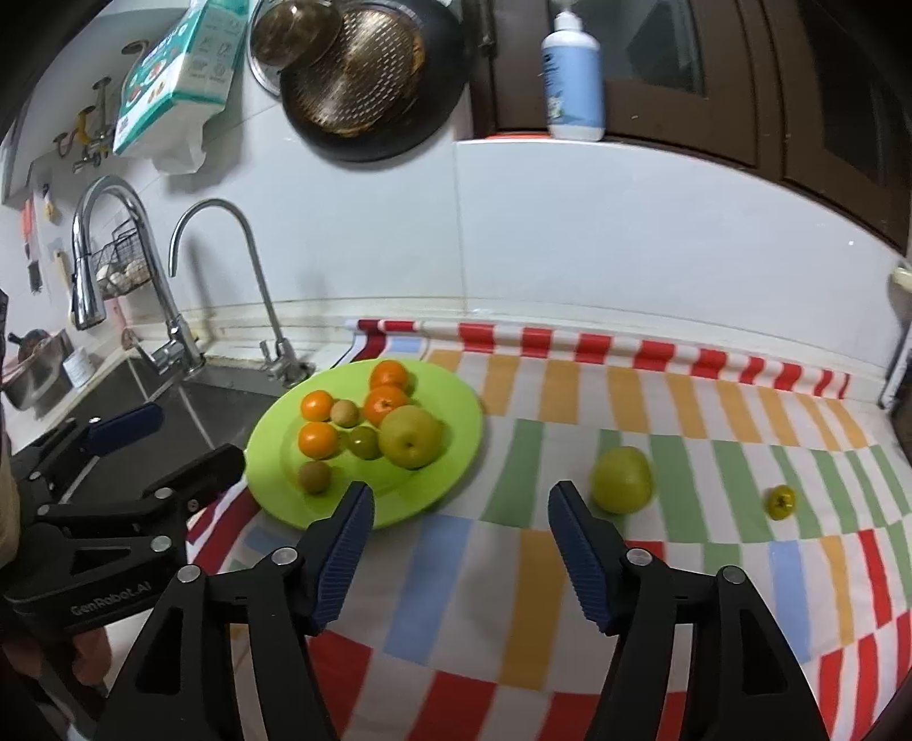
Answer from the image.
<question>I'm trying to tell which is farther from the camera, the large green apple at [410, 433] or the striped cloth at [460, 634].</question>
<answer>The large green apple</answer>
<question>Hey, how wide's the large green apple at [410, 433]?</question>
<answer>0.049 m</answer>
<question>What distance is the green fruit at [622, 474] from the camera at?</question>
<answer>0.213 m</answer>
